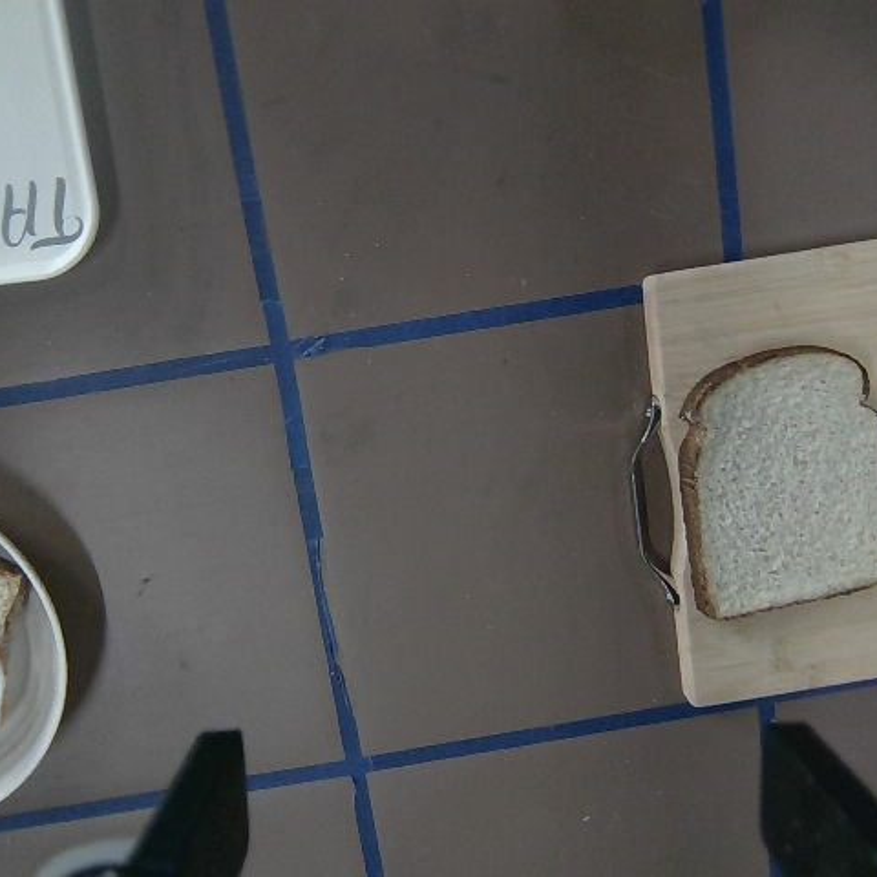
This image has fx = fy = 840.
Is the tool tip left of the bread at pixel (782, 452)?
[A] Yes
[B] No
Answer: [A] Yes
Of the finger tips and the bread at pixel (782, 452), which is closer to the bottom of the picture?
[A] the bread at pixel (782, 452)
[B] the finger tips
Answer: [B] the finger tips
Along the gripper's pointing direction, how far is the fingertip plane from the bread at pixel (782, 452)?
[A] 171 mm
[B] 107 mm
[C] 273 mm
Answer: [C] 273 mm
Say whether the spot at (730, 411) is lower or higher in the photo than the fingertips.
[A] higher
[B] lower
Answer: [A] higher
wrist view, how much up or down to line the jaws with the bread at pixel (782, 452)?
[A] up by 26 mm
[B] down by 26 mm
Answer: [A] up by 26 mm
